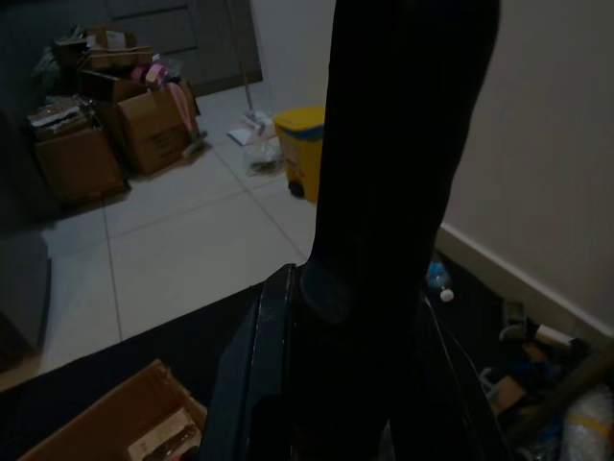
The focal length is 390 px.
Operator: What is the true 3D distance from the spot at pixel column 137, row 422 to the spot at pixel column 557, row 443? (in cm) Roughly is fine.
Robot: 62 centimeters
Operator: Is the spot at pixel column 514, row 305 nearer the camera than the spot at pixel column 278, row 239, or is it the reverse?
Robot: the spot at pixel column 514, row 305
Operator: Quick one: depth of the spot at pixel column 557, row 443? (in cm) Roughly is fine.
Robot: 55 centimeters
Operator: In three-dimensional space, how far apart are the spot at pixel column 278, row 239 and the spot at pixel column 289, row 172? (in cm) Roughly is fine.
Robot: 29 centimeters
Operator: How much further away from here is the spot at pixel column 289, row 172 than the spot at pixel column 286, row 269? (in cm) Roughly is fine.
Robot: 119 centimeters
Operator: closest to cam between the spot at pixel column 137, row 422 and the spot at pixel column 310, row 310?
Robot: the spot at pixel column 310, row 310
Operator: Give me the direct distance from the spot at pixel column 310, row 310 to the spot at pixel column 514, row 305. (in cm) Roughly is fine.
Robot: 82 centimeters
